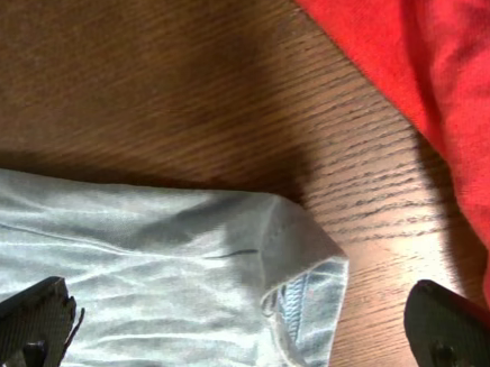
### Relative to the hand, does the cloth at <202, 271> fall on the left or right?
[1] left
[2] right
1

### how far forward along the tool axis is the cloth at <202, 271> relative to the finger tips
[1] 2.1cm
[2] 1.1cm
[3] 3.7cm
3

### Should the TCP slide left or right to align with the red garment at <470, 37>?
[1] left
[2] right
2

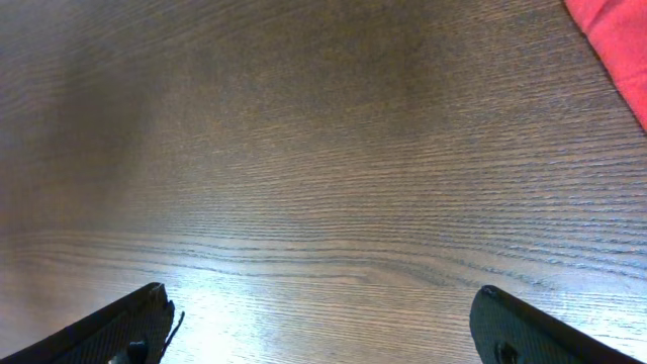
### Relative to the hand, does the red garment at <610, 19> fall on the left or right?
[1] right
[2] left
1

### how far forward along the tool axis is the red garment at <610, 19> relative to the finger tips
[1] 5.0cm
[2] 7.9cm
2

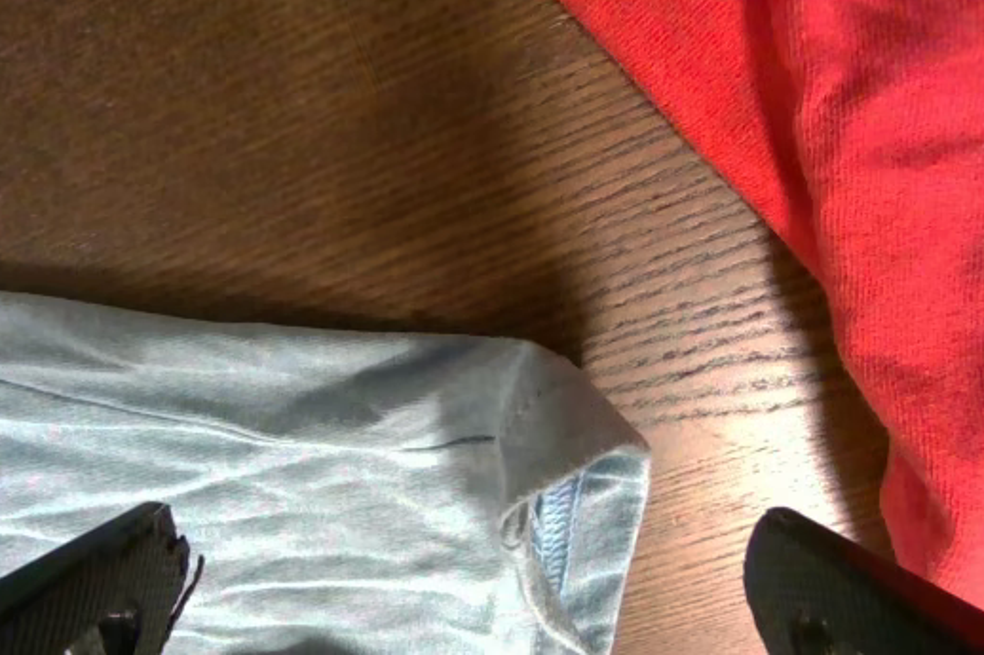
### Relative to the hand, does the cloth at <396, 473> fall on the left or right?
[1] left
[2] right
1

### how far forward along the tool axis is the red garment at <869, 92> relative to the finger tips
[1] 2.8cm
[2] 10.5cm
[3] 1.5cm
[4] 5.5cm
1

